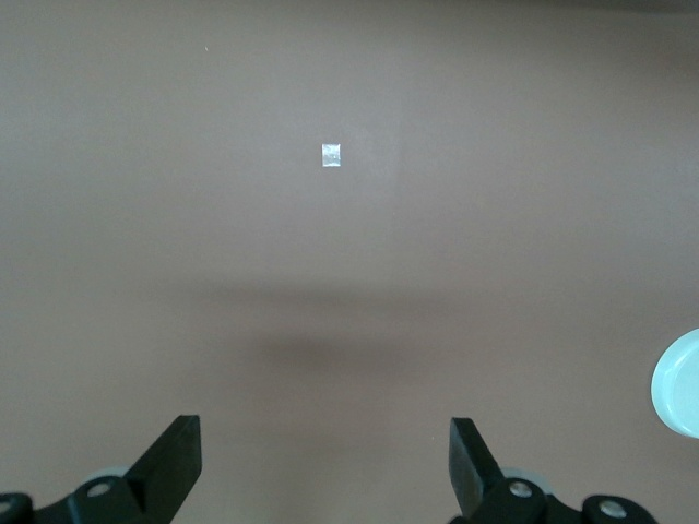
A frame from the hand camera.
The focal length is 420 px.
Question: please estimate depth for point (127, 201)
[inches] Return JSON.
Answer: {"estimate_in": 22.4}

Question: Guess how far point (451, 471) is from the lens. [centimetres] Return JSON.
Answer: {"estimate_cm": 14.6}

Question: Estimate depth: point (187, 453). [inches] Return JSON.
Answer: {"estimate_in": 5.5}

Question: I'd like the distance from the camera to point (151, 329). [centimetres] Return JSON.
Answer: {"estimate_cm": 59.8}

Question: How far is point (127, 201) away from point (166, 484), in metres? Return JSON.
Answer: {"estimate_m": 0.534}

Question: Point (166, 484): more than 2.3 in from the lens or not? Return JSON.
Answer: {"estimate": true}

